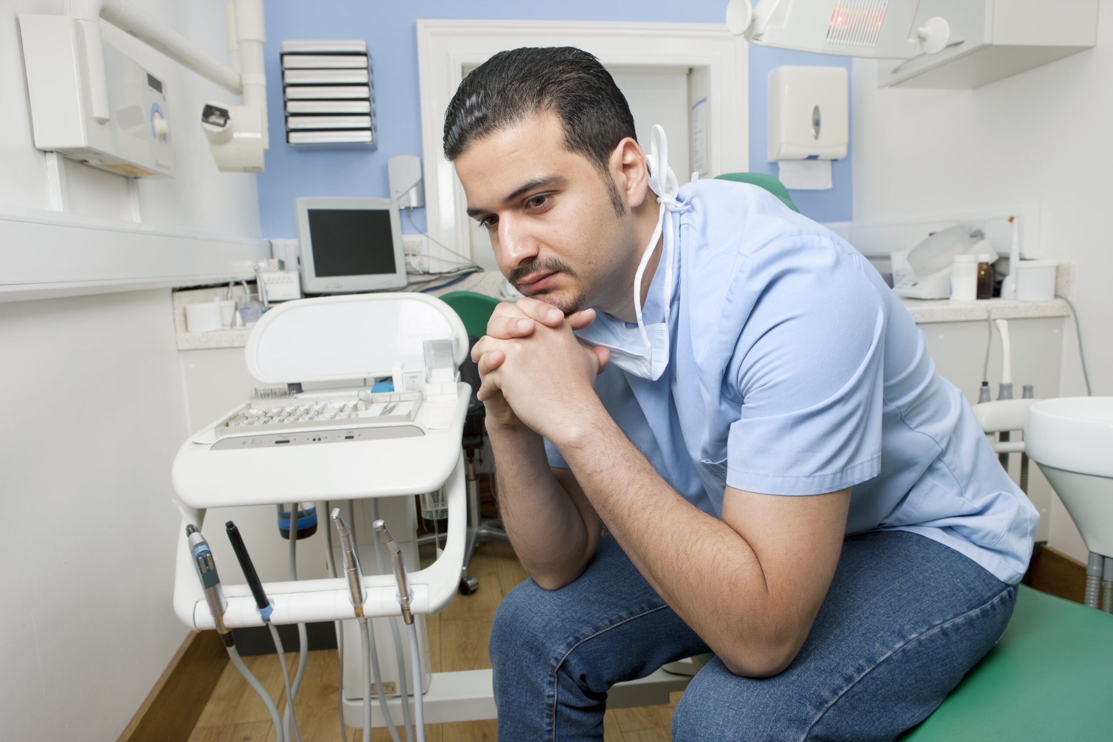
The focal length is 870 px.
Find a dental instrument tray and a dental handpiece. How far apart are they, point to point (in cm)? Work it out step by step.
Dental instrument tray: pixel (322, 412), depth ≈ 122.9 cm
Dental handpiece: pixel (209, 581), depth ≈ 96.5 cm
Difference across the image ≈ 18.3 cm
Depth difference = 122.9 − 96.5 = 26.4 cm
Distance = √(difference across the image² + depth difference²) = √(18.3² + 26.4²) = 32.1 cm
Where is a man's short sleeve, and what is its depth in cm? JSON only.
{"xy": [807, 372], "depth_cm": 88.1}
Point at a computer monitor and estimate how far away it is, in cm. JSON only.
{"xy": [350, 245], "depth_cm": 263.4}
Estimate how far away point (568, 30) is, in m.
2.975
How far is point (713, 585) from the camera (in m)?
0.866
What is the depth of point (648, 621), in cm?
110.6
